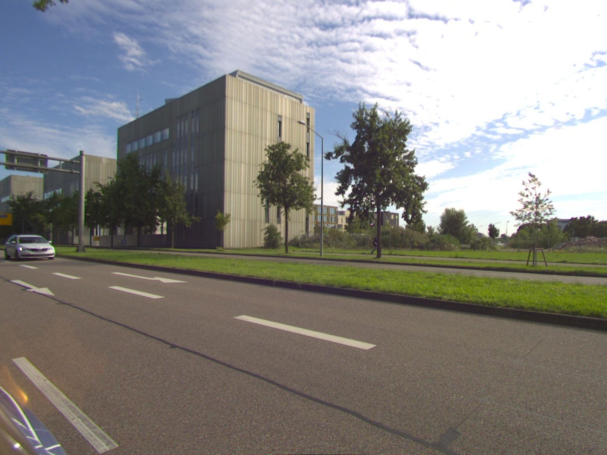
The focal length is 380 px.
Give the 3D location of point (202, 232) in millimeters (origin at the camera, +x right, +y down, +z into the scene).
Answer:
(-14572, 737, 55500)

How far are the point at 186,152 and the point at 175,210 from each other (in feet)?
56.4

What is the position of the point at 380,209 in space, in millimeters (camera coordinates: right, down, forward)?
(5484, -1277, 26727)

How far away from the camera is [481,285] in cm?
904

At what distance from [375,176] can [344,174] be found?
9.01 feet

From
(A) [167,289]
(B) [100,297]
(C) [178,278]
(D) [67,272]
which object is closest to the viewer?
(B) [100,297]

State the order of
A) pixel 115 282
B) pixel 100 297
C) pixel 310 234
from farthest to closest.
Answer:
1. pixel 310 234
2. pixel 115 282
3. pixel 100 297

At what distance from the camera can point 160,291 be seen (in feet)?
33.7

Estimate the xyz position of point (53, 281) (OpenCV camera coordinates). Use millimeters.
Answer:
(-8330, 1734, 13078)

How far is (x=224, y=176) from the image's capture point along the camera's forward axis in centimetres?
5228

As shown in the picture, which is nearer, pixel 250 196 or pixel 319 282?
pixel 319 282

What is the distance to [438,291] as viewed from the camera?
8043 millimetres

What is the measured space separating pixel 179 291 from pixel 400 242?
2017 inches

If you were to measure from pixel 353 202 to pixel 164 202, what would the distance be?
90.4ft

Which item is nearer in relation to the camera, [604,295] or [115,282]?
[604,295]

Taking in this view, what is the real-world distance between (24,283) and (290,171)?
2203 centimetres

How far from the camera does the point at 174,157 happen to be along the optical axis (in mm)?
61897

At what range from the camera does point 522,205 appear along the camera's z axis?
2018cm

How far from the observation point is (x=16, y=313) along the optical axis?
25.0ft

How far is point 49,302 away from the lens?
29.0 feet

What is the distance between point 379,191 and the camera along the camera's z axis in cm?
2721

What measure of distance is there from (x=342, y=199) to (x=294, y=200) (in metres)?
3.87

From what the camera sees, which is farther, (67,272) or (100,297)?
(67,272)
